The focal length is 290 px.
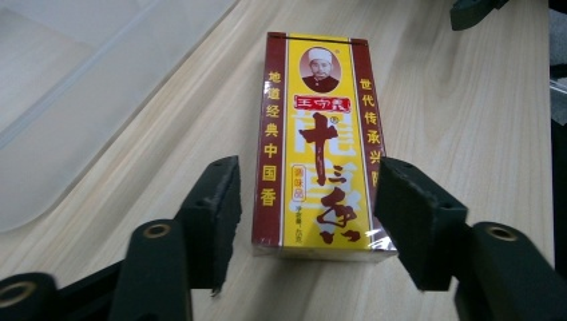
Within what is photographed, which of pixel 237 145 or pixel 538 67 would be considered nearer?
pixel 237 145

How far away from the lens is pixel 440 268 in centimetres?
6.9

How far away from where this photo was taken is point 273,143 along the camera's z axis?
0.426ft

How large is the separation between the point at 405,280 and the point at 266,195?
7.5cm

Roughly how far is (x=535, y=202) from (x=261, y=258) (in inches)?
5.87

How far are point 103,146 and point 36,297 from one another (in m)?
0.113

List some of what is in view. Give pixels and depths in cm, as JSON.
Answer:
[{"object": "box", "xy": [317, 121], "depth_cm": 13.8}]

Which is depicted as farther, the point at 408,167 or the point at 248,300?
the point at 248,300

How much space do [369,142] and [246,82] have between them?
0.279 ft

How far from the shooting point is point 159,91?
0.553ft

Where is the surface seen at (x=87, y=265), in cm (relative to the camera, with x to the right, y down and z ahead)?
(-8.4, 4.5, 12.3)

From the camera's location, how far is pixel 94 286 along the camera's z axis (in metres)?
0.061

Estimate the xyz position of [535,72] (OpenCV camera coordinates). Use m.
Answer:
(0.177, -0.062, 0.203)

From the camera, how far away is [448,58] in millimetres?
202

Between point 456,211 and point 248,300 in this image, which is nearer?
point 456,211

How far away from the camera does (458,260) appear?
0.068m

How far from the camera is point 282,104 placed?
5.52 inches

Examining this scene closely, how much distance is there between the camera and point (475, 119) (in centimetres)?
17.8
